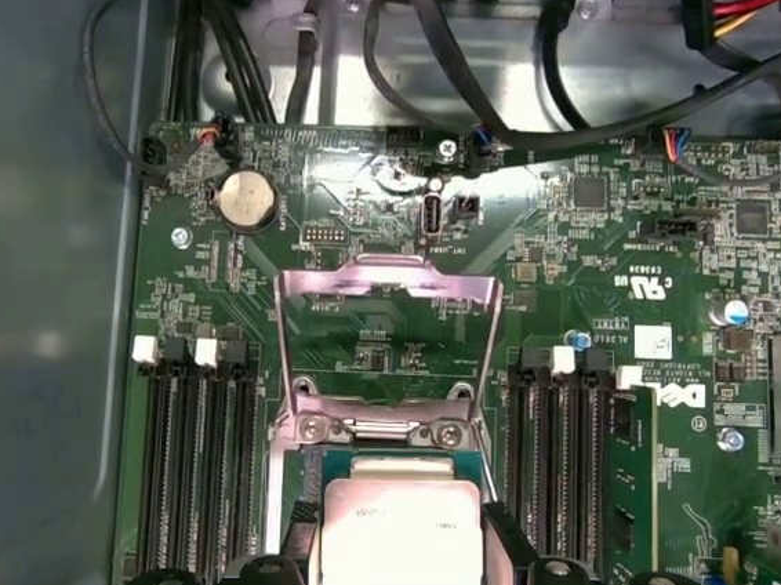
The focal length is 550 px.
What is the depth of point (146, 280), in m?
0.196
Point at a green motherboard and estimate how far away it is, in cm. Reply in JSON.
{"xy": [625, 389], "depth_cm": 17.3}
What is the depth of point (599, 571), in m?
0.178
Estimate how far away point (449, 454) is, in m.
0.155
